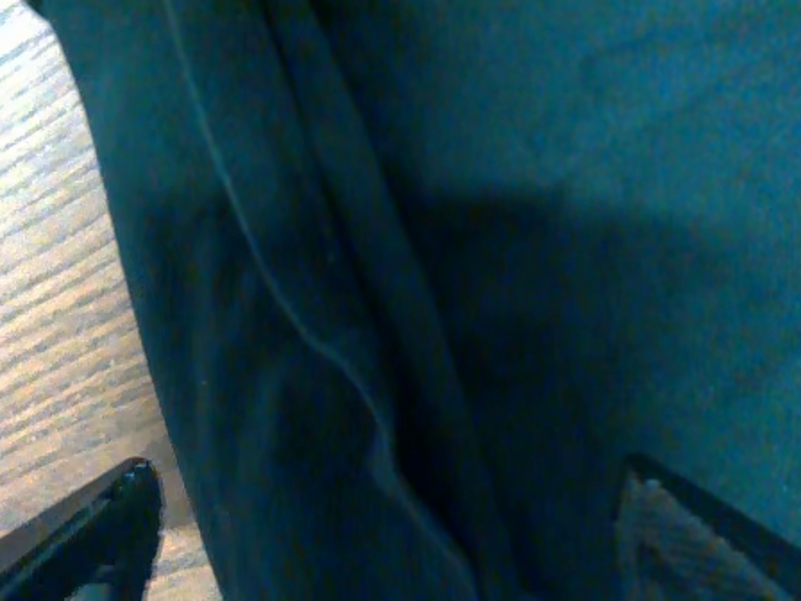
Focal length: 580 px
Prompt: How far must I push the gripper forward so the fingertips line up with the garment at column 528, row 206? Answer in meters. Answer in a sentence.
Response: For the fingertips to be even with the garment at column 528, row 206, the arm must advance 0.041 meters.

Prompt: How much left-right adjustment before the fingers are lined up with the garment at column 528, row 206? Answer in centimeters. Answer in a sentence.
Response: Centering the tool tip on the garment at column 528, row 206 calls for a sideways translation of 3.1 centimeters to the right.

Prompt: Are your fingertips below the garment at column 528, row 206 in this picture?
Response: Yes.

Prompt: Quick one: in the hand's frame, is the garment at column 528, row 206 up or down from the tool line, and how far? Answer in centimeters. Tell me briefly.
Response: You'd move 3.4 centimeters up.

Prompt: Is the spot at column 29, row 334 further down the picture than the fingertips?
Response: No.

